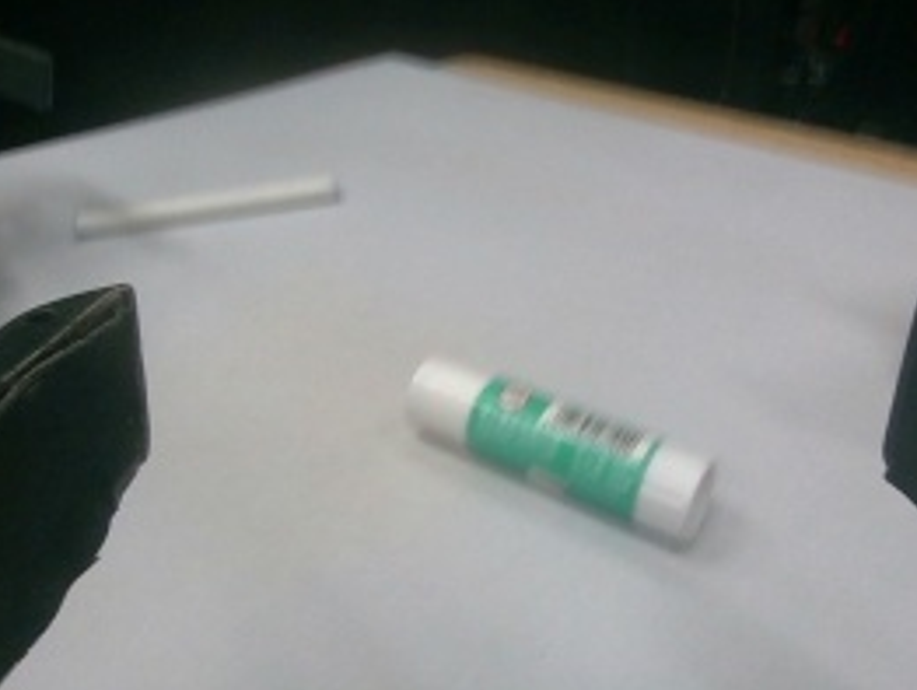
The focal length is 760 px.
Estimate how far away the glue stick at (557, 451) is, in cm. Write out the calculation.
Actual size ≈ 2.7 cm
Endpoints: (542, 486), (579, 403)
Size in the image = √((579 - 542)² + (486 - 403)²) = 91 px
Distance from the camera = focal length × actual size / size in the image = 760 × 2.7 / 91 = 22.5 cm
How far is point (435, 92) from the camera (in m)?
0.624
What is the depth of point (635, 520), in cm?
21.4
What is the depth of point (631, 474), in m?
0.210
